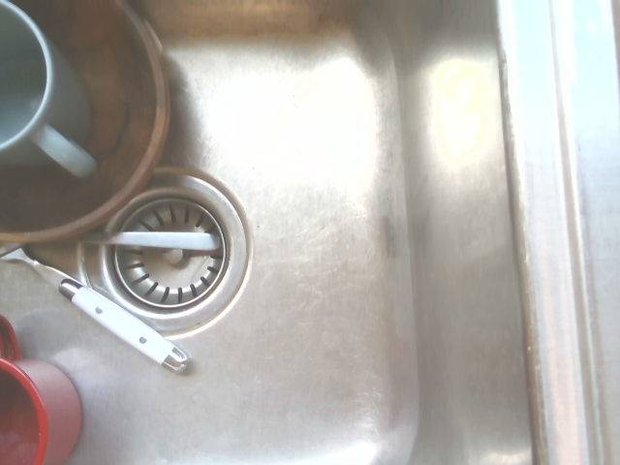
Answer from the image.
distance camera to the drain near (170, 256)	42.4 centimetres
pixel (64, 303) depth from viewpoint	41.1 centimetres
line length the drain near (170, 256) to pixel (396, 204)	16.6 centimetres
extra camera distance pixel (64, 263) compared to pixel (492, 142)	17.0 centimetres
